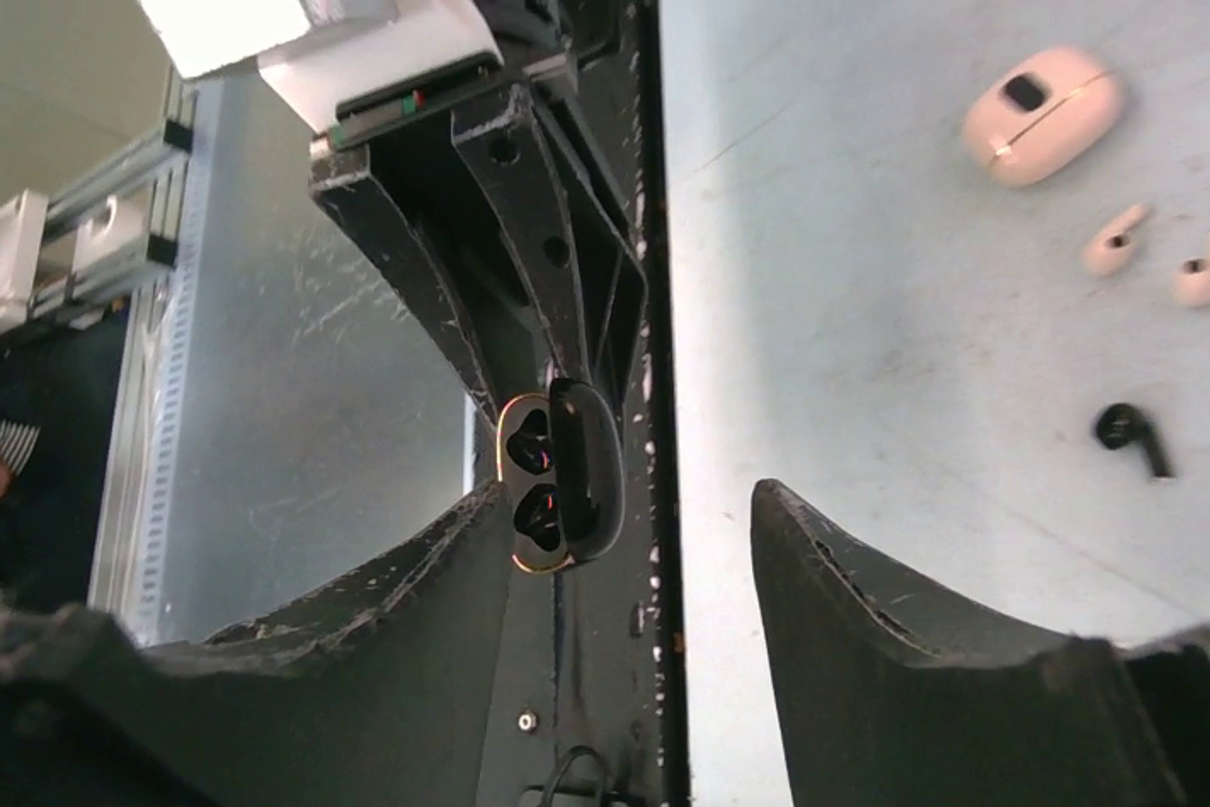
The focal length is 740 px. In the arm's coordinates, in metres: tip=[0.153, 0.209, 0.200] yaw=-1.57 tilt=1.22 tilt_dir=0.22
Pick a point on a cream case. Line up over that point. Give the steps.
Cream case: pixel (1042, 114)
Where the gripper would land: (868, 556)
Gap right in the image ~ 0.090 m
Gap up in the image ~ 0.164 m
Image right, in the arm's axes = (cos(yaw), sin(yaw)) = (cos(-1.57), sin(-1.57)) = (0.001, -1.000)
Image up, in the arm's axes = (-sin(yaw), cos(yaw)) = (1.000, 0.001)
Move = gap right * image right + gap up * image up = 0.090 * (0.001, -1.000) + 0.164 * (1.000, 0.001) = (0.164, -0.090) m
New position = tip + move = (0.153, 0.209) + (0.164, -0.090) = (0.317, 0.119) m
Distance to move = sqrt(0.164**2 + (-0.090)**2) = 0.187 m
Lined up before the move (within 0.02 m)? 0.187 >= 0.02, so no
